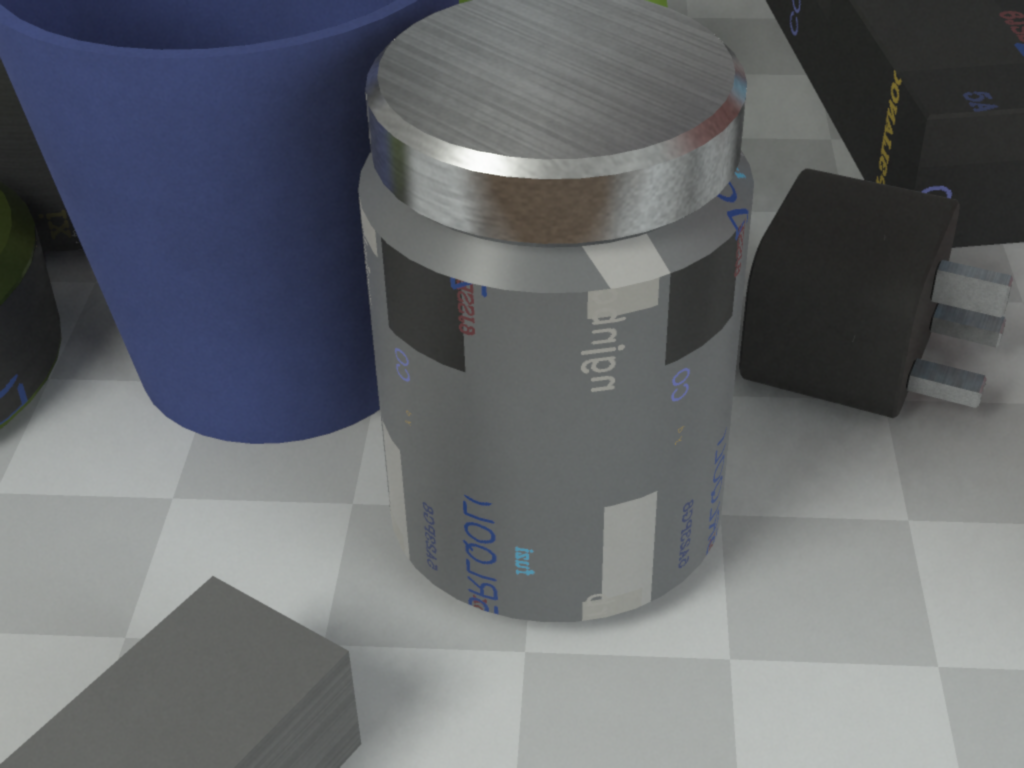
Do you think the plug at x=865, y=296 or the jar at x=556, y=297 is closer to the camera? Use a full sentence.

Looking at the plug at x=865, y=296 and the jar at x=556, y=297, the camera sits closer to the jar.

Please compute the straight-line distance between the plug at x=865, y=296 and the spot at x=184, y=702. Use a full sentence.

The vector from the plug at x=865, y=296 to the spot at x=184, y=702 has a length of 15.3 centimeters.

Seen from the camera, which is farther off, the spot at x=392, y=528 or the spot at x=571, y=143? Use a full sentence.

Of the pair the spot at x=392, y=528 and the spot at x=571, y=143, the one farther out is the spot at x=392, y=528.

The spot at x=571, y=143 and the spot at x=1009, y=156: distance? Use a full sentence.

The spot at x=571, y=143 and the spot at x=1009, y=156 sit about 17.3 centimeters from each other.

What's the camera's distance to the spot at x=755, y=126? Use a full sentence.

In this image, the depth of the spot at x=755, y=126 is roughly 41.1 centimeters.

So how much further back is the spot at x=1009, y=156 than the spot at x=184, y=702, then? Use a full sentence.

The additional distance from the camera to the spot at x=1009, y=156, beyond the spot at x=184, y=702, is 11.7 centimeters.

Quick check: how far is the spot at x=1012, y=98 from the jar at x=556, y=297? Use a full sentence.

A straight line from the spot at x=1012, y=98 to the jar at x=556, y=297 would be 17.4 centimeters long.

Give the depth of the spot at x=515, y=457 relative to the camera. Answer in a sentence.

The distance between the camera and the spot at x=515, y=457 comes out to 24.1 centimeters.

